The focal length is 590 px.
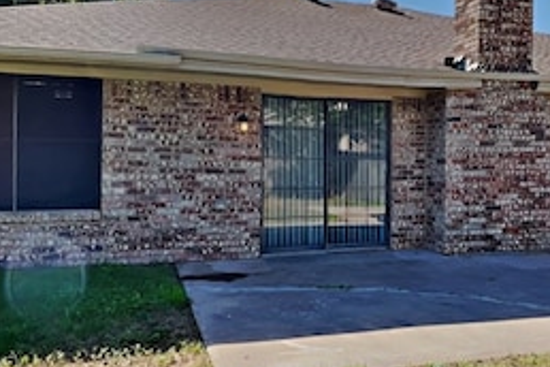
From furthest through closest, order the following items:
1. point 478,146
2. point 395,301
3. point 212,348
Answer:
point 478,146 → point 395,301 → point 212,348

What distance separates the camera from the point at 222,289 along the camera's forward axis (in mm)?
6327

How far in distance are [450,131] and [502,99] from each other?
920 millimetres

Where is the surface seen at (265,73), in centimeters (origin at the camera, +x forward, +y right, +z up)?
(713, -9, 136)

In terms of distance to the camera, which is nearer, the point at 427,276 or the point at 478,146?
the point at 427,276

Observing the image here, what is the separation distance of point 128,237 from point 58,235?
2.62 feet

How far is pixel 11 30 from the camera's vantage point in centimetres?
706

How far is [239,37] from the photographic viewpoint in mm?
8006

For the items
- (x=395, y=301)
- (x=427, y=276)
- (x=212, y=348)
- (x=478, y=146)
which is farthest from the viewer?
(x=478, y=146)

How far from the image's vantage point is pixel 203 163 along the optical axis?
25.1ft

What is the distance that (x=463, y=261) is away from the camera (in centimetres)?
767

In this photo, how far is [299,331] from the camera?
194 inches

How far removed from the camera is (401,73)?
7.57 meters

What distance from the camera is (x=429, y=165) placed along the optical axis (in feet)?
27.8

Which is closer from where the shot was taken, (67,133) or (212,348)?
(212,348)

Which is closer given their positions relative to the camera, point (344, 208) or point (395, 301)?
point (395, 301)

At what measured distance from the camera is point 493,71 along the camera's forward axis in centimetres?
798

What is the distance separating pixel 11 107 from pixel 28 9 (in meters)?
2.39

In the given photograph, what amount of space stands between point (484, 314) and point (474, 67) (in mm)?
3931

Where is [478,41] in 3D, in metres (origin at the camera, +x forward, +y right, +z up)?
(7.96, 2.88, 2.00)

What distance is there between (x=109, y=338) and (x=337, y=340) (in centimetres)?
177

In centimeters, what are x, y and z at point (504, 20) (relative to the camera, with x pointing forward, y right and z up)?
(798, 327, 232)

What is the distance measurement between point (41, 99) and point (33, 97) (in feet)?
0.32
